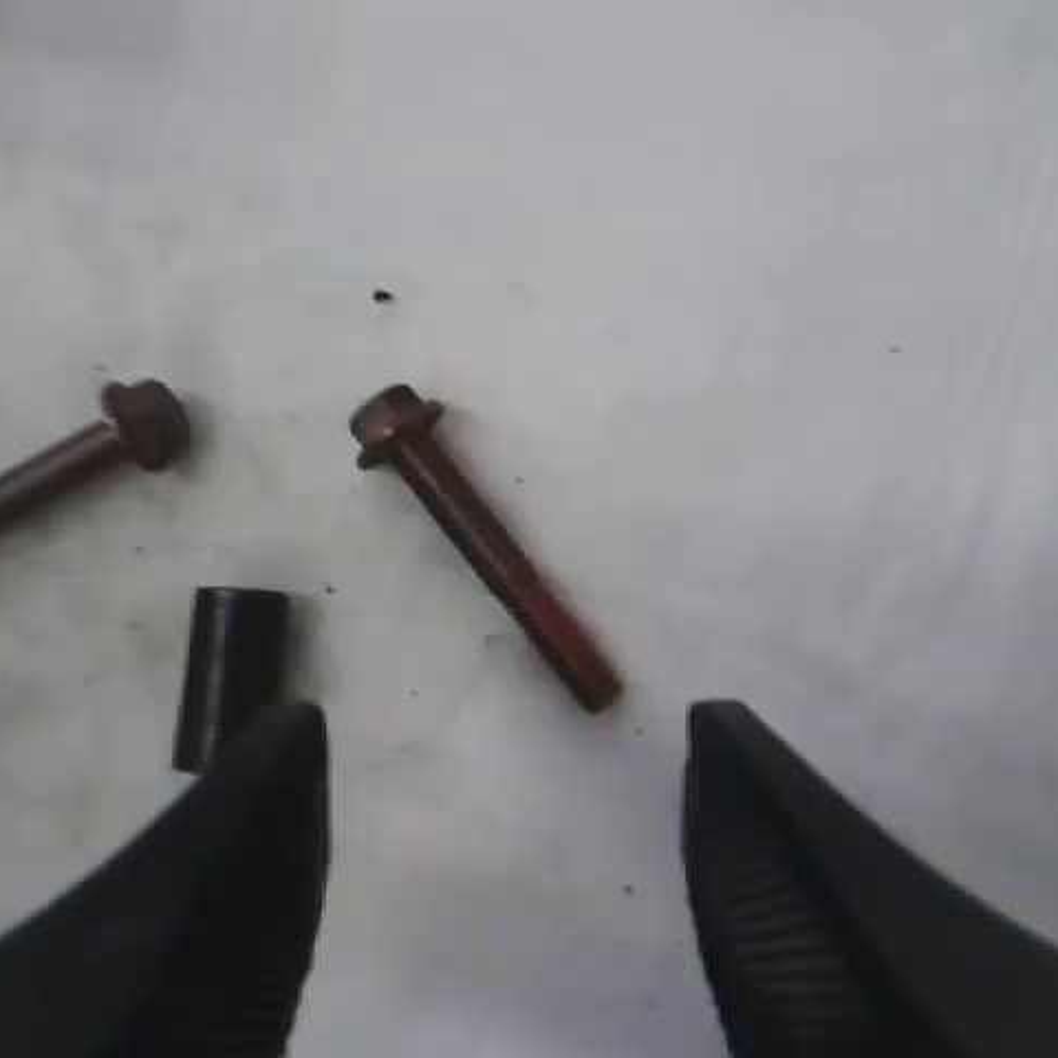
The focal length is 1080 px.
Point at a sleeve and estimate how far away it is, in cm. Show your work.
Pixel: (223, 677)
Edges: (184, 675), (289, 690)
Size in the image = √((289 - 184)² + (690 - 675)²) = 106 px
Actual size ≈ 2.1 cm
Distance = focal length × actual size / size in the image = 1080 × 2.1 / 106 = 21.4 cm
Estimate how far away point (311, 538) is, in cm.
21.4
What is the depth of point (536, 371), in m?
0.217
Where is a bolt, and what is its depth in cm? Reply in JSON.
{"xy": [488, 545], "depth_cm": 20.3}
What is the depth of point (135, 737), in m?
0.209
